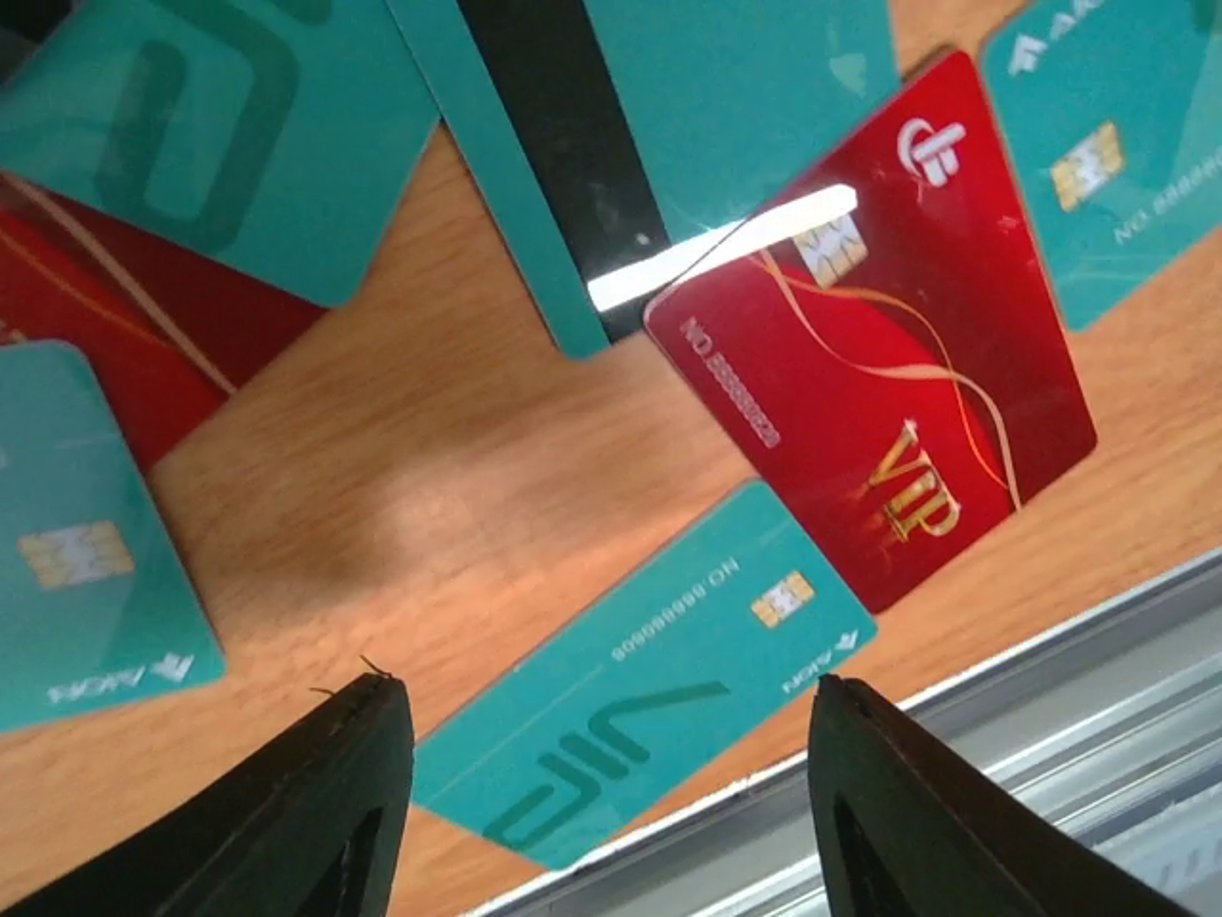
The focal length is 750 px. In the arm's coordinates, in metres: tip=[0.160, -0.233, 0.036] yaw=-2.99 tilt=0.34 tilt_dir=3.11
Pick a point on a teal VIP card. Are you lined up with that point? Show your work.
Teal VIP card: at (728, 625)
Where the gripper would land: (553, 582)
Offset right in the image: about 0.032 m
Offset up in the image: about -0.017 m
Image right, in the arm's axes = (cos(yaw), sin(yaw)) = (cos(-2.99), sin(-2.99)) = (-0.989, -0.151)
Image up, in the arm's axes = (-sin(yaw), cos(yaw)) = (0.151, -0.989)
Move = offset right * image right + offset up * image up = 0.032 * (-0.989, -0.151) + (-0.017) * (0.151, -0.989) = (-0.034, 0.012) m
Target = tip + move = (0.160, -0.233) + (-0.034, 0.012) = (0.126, -0.221) m
Length of the move = sqrt((-0.034)^2 + 0.012^2) = 0.036 m
Lined up (within 0.02 m)? 0.036 >= 0.02, so no
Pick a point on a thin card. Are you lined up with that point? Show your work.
Thin card: at (867, 335)
Where the gripper would land: (553, 582)
Offset right in the image: about 0.049 m
Offset up in the image: about 0.037 m
Image right, in the arm's axes = (cos(yaw), sin(yaw)) = (cos(-2.99), sin(-2.99)) = (-0.989, -0.151)
Image up, in the arm's axes = (-sin(yaw), cos(yaw)) = (0.151, -0.989)
Move = offset right * image right + offset up * image up = 0.049 * (-0.989, -0.151) + 0.037 * (0.151, -0.989) = (-0.043, -0.044) m
Target = tip + move = (0.160, -0.233) + (-0.043, -0.044) = (0.117, -0.277) m
Length of the move = sqrt((-0.043)^2 + (-0.044)^2) = 0.062 m
Lined up (within 0.02 m)? 0.062 >= 0.02, so no
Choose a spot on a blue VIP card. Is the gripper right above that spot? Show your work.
Blue VIP card: at (1104, 86)
Where the gripper would land: (553, 582)
Offset right in the image: about 0.081 m
Offset up in the image: about 0.071 m
Image right, in the arm's axes = (cos(yaw), sin(yaw)) = (cos(-2.99), sin(-2.99)) = (-0.989, -0.151)
Image up, in the arm's axes = (-sin(yaw), cos(yaw)) = (0.151, -0.989)
Move = offset right * image right + offset up * image up = 0.081 * (-0.989, -0.151) + 0.071 * (0.151, -0.989) = (-0.069, -0.082) m
Target = tip + move = (0.160, -0.233) + (-0.069, -0.082) = (0.091, -0.315) m
Length of the move = sqrt((-0.069)^2 + (-0.082)^2) = 0.107 m
Lined up (within 0.02 m)? 0.107 >= 0.02, so no
